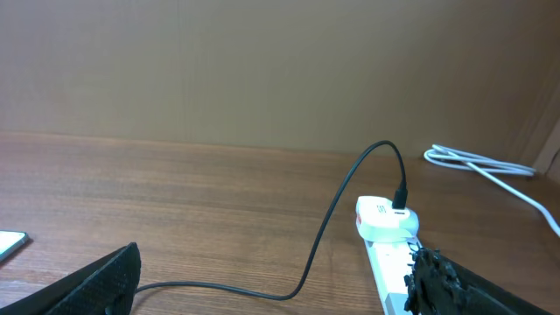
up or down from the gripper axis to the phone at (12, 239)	down
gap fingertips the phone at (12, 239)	39.8 cm
